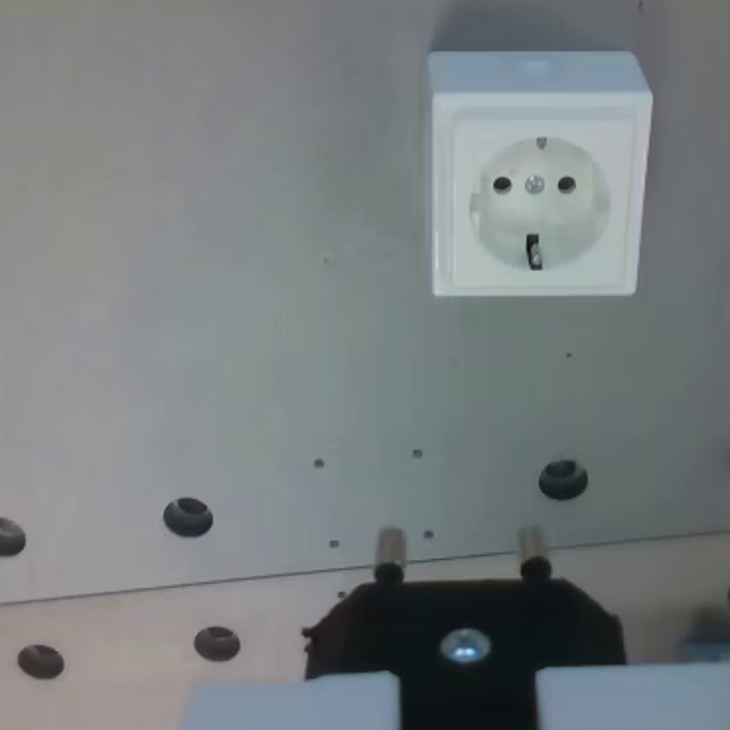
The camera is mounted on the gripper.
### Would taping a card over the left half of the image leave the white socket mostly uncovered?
Yes

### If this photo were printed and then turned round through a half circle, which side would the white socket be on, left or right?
Left

